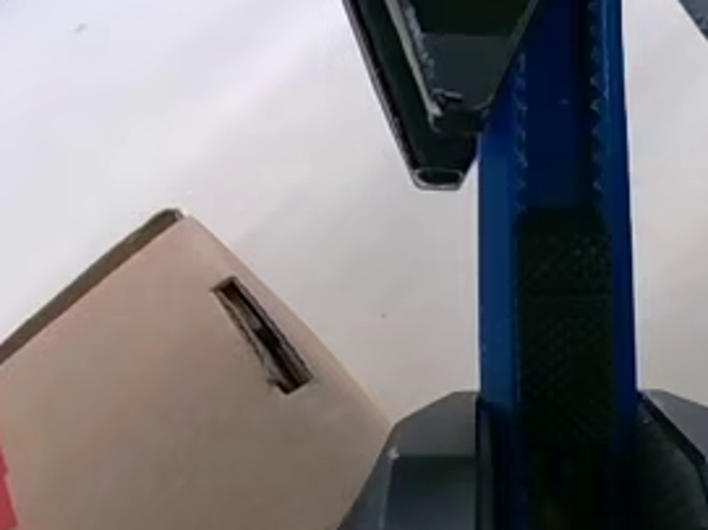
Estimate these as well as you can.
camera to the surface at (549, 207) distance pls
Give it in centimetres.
9.5 cm
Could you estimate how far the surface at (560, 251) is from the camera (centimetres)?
9.3 cm
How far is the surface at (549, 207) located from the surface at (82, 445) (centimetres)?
8.9 cm
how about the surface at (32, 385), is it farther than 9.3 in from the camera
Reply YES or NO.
NO
